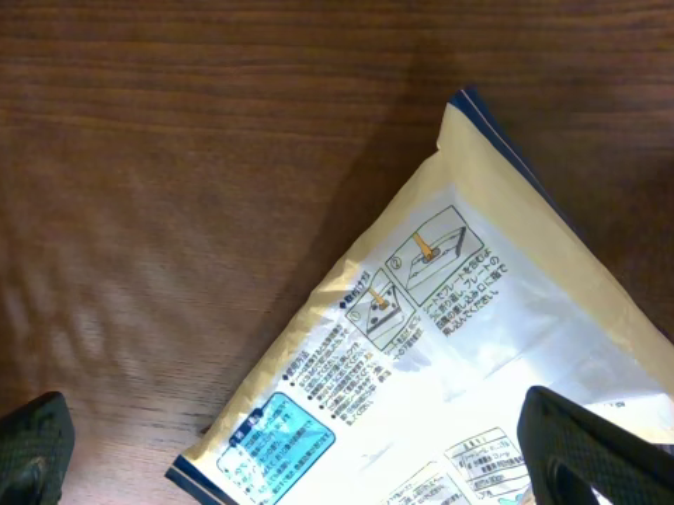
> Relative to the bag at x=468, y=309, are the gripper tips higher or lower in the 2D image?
Lower
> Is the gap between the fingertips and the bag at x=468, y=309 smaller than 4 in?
Yes
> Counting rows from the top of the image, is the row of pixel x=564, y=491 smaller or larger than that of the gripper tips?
Larger
